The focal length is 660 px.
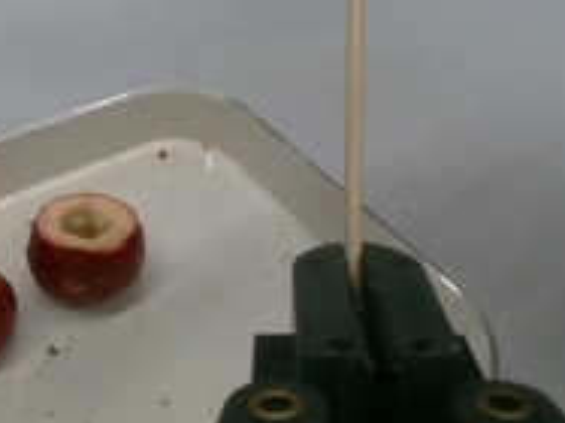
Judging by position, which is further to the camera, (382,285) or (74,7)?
(74,7)

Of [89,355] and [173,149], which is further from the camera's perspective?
[173,149]

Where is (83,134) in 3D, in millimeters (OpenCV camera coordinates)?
(-65, -25, 216)

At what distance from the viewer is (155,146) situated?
233 millimetres

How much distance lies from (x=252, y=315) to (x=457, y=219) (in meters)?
0.094

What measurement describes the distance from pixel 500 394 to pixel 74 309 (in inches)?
5.50

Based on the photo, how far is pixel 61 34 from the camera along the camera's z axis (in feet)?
0.913

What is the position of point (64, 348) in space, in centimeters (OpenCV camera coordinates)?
(-5.7, 3.6, 16.9)

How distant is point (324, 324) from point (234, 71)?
0.719 feet

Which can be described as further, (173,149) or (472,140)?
(472,140)

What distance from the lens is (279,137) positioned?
0.222m

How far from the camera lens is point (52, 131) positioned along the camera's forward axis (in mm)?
209

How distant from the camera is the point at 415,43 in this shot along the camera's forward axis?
328 millimetres

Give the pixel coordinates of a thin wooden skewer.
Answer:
[355,55]

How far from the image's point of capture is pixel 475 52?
333 mm

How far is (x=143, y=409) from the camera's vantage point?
0.161 meters

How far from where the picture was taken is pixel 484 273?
0.728ft
